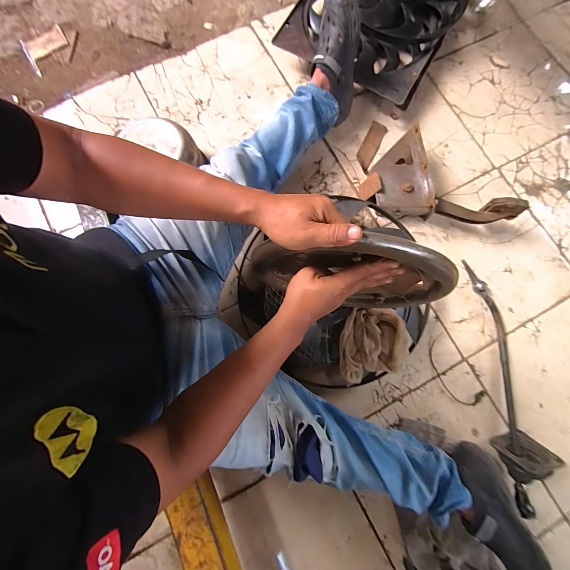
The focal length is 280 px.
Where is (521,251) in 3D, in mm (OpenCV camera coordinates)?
(629, -90, 749)

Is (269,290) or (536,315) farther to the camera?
(536,315)

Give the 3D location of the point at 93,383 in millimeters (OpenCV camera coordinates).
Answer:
(-179, 92, 262)

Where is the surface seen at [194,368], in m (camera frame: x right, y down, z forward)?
(-0.143, 0.132, 0.444)

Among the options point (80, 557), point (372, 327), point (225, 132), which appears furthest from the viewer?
point (225, 132)

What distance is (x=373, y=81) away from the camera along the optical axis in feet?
2.680

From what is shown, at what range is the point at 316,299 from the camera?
1.181ft

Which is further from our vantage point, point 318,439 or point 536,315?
point 536,315

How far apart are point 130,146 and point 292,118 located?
1.644ft

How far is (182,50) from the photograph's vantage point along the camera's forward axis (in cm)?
83.5

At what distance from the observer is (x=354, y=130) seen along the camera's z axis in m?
0.835

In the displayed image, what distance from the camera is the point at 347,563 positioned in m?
0.618

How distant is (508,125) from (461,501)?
38.69 inches

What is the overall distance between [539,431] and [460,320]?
0.298 m

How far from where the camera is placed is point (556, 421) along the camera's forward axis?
66.8 cm

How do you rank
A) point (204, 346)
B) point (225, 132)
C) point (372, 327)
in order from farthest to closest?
point (225, 132) → point (372, 327) → point (204, 346)

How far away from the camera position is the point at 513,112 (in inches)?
32.76

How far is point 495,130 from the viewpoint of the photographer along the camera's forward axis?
82.5 cm

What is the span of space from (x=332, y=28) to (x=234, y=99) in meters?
0.314

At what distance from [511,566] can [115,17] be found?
5.283ft

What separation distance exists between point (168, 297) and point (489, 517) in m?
0.724

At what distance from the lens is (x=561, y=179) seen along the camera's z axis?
789 millimetres
